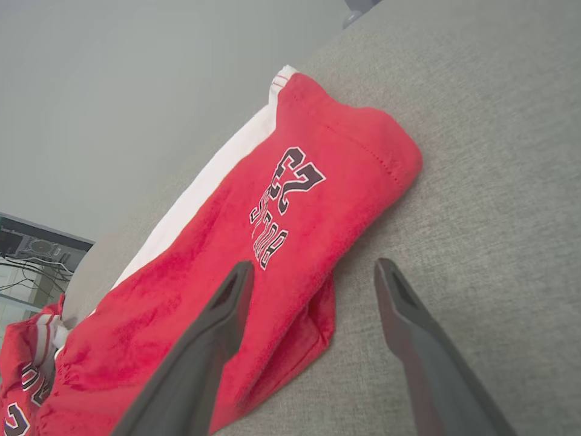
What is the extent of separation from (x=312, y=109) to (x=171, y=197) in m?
0.21

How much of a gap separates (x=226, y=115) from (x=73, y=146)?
1.100 feet

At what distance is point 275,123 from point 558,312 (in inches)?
6.83

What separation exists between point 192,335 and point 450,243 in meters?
0.09

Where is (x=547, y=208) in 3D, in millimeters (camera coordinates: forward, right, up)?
(90, 83, 4)

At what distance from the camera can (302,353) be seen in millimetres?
122

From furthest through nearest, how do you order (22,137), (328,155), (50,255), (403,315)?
(50,255) > (22,137) > (328,155) > (403,315)

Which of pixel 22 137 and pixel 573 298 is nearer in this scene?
pixel 573 298

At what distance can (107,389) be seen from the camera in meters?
0.20

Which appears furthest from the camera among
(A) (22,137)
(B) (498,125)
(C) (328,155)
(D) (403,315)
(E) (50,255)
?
(E) (50,255)

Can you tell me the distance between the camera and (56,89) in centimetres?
55.8

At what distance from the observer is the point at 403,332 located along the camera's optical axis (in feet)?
0.24

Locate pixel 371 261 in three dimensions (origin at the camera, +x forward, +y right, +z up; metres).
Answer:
(0.125, 0.035, -0.019)

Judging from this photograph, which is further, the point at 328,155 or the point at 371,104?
the point at 371,104

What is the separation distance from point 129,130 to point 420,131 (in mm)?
645

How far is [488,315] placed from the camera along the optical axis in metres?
0.09

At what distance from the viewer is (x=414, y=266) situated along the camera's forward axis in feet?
0.36

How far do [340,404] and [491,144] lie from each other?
11.7cm

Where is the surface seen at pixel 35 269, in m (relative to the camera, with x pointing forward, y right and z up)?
(1.359, -1.133, -0.228)

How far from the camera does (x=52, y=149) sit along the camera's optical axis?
26.13 inches

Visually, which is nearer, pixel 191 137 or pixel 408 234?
pixel 408 234

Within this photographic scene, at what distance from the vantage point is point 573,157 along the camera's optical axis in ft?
0.30

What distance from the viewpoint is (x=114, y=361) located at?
20.0cm
